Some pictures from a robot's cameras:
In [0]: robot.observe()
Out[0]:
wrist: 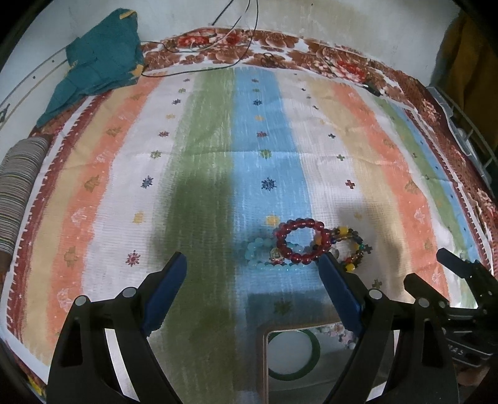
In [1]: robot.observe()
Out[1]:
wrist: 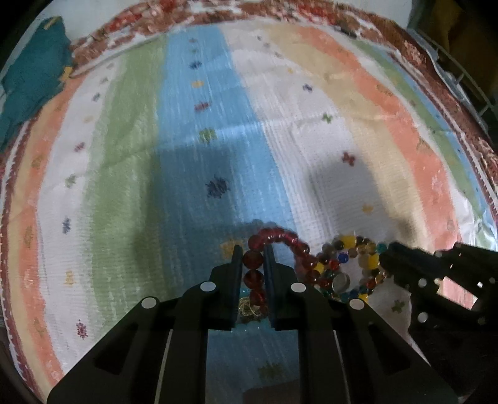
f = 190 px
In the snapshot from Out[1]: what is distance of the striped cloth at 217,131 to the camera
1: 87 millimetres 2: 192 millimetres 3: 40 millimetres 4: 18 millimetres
2
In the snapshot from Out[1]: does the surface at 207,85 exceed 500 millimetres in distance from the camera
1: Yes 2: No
2
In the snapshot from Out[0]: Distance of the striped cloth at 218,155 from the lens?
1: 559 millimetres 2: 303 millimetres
2
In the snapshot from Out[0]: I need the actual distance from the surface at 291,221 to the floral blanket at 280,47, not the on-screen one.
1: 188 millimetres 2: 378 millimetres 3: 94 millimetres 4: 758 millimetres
4
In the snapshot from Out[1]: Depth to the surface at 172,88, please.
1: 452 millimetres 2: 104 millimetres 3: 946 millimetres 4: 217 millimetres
4
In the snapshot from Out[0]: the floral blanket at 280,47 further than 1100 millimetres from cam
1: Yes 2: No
2
